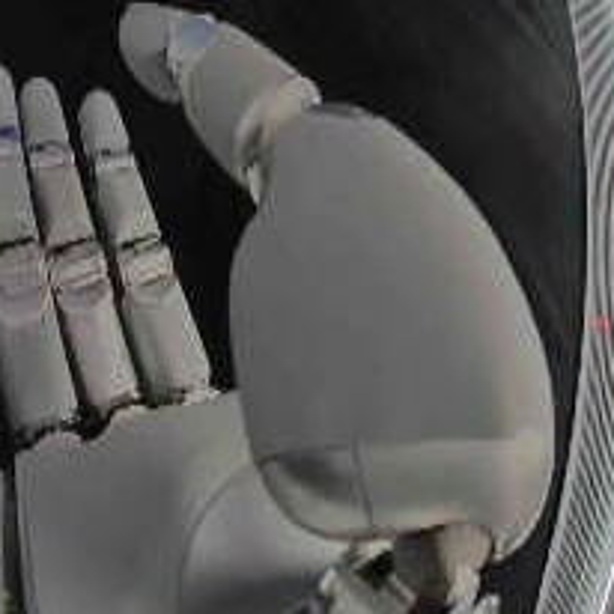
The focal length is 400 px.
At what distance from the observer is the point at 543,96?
117.4cm

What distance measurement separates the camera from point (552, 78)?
1224 mm

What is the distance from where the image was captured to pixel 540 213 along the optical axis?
1158 millimetres

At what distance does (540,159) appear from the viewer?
1154 millimetres

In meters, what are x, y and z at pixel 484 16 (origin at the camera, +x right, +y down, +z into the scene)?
(0.549, -0.624, 0.983)

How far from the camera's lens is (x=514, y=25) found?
1.08 m

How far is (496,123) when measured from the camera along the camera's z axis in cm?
100.5

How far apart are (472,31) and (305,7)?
55.7 centimetres

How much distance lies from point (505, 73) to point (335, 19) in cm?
63.4

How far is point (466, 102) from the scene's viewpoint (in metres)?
0.93

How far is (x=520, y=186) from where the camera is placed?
1081mm

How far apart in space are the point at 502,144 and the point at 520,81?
230 mm

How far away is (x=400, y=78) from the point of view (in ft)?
2.63

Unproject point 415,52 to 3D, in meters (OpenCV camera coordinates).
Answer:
(0.269, -0.447, 0.829)

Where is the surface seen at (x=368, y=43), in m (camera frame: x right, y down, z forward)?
(0.143, -0.427, 0.754)

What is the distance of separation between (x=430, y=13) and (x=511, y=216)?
48.7cm
